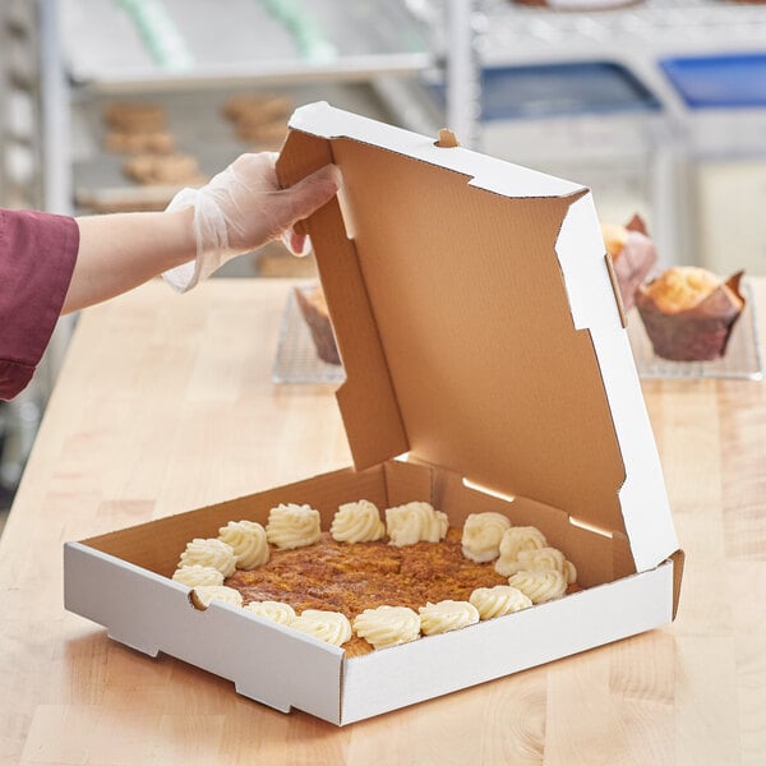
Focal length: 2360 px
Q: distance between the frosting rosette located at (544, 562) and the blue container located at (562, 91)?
Best guess: 5.8 ft.
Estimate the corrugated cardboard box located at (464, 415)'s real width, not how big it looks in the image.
Around 1.2 ft across.
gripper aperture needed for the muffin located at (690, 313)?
About 0.3 ft across.
